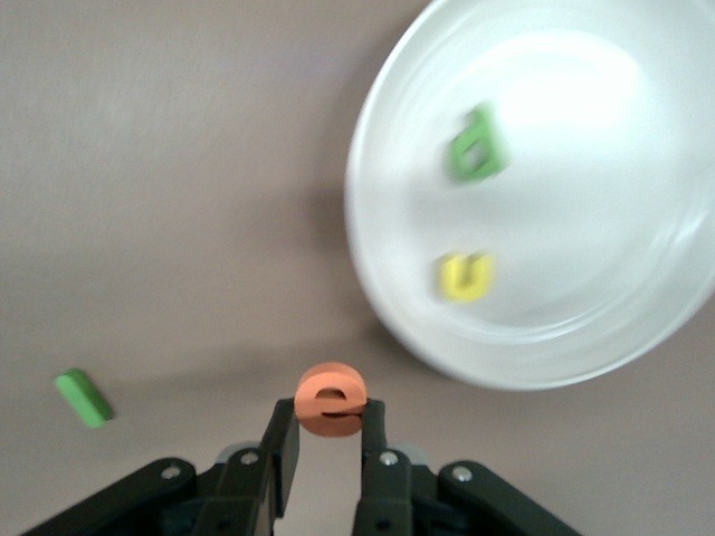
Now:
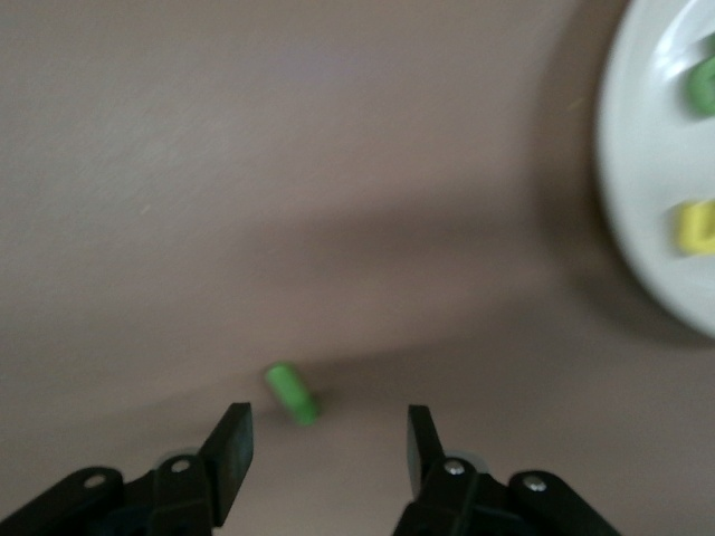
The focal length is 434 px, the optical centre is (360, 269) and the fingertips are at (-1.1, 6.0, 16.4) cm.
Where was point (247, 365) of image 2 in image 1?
[39, 370]
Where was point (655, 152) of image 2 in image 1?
[421, 209]
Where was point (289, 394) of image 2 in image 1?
[79, 399]
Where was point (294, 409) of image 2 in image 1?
[84, 412]
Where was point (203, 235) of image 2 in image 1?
out of view
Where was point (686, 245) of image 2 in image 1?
[447, 292]
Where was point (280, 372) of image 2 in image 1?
[66, 379]
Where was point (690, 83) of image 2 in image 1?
[453, 150]
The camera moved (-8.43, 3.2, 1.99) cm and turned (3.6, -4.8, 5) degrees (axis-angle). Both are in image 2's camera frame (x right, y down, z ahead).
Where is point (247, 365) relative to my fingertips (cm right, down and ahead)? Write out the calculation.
In image 1: (39, 370)
Lens distortion: small
Without the rotation = (39, 370) rotated by (-3.6, 4.8, -5) degrees = (97, 418)
Shift in x = 97 - 247 = -150 px
Pixels from centre = 97 - 360 = -263 px
Depth = (focal length × move right - pixels from centre × move ahead) / shift = (434 × (-8.43) - (-263) × 1.99) / (-150) = (-3658.62 - (-523.37)) / (-150) = -3135.25 / (-150) = 20.9 cm
Right of the camera = (x - centre x) × depth / focal length = (247 - 360) × 20.9 / 434 = -5.4 cm
Down from the camera = (y - centre y) × depth / focal length = (365 - 269) × 20.9 / 434 = 4.6 cm
Offset = (right, down, depth) - fingertips = (-5.4, 4.6, 20.9) - (-1.1, 6.0, 16.4) = (-4.3, -1.4, 4.5) cm
Would closing now pinch that exact spot? no
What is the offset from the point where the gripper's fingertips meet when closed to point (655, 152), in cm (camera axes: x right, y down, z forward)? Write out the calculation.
In image 1: (421, 209)
Lens distortion: small
Without the rotation = (421, 209) rotated by (-3.6, 4.8, -5) degrees = (454, 229)
Shift in x = 454 - 655 = -201 px
Pixels from centre = 454 - 360 = 94 px
Depth = (focal length × move right - pixels from centre × move ahead) / shift = (434 × (-8.43) - 94 × 1.99) / (-201) = (-3658.62 - 187.06) / (-201) = -3845.68 / (-201) = 19.1 cm
Right of the camera ≈ 13.1 cm
Down from the camera ≈ -5.3 cm
Offset = (right, down, depth) - fingertips = (13.1, -5.3, 19.1) - (-1.1, 6.0, 16.4) = (14.2, -11.3, 2.7) cm
Would closing now pinch that exact spot? no
